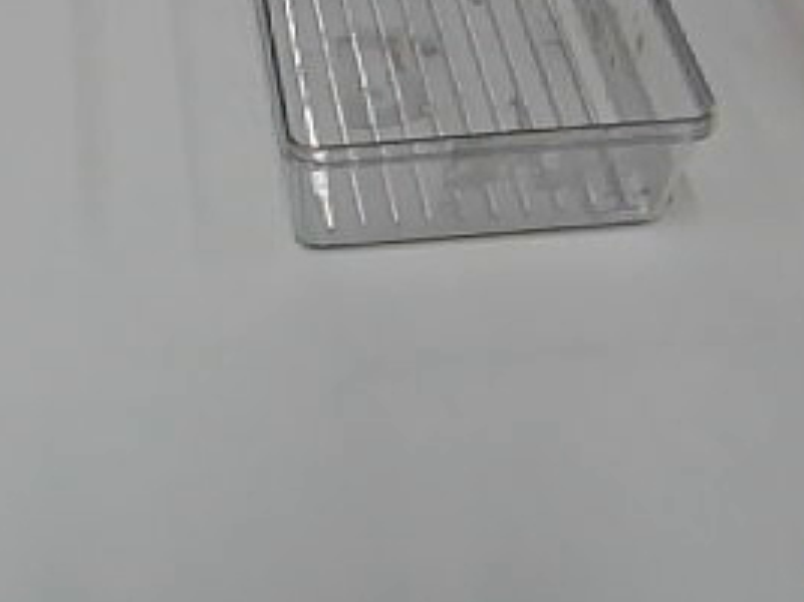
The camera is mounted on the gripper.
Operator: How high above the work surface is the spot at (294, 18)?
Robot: about 0.0 cm
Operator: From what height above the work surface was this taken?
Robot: about 35.3 cm
